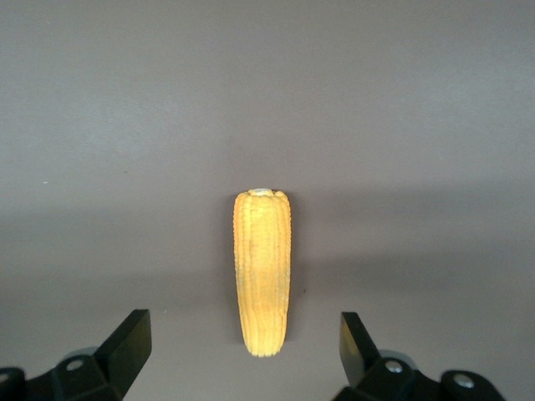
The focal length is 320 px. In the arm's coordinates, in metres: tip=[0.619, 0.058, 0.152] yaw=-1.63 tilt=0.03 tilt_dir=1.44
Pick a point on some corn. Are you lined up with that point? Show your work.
Corn: at (262, 230)
Going straight down, the gripper lands at: (259, 257)
Error right in the picture ≈ 0.004 m
Error up in the picture ≈ 0.023 m
Picture right, in the arm's axes = (cos(yaw), sin(yaw)) = (cos(-1.63), sin(-1.63)) = (-0.059, -0.998)
Picture up, in the arm's axes = (-sin(yaw), cos(yaw)) = (0.998, -0.059)
Move = error right × picture right + error up × picture up = 0.004 × (-0.059, -0.998) + 0.023 × (0.998, -0.059) = (0.023, -0.005) m
New position = tip + move = (0.619, 0.058) + (0.023, -0.005) = (0.642, 0.053) m
Length of the move = √(0.023² + (-0.005)²) = 0.024 m
Lined up (within 0.02 m)? 0.024 ≥ 0.02, so no
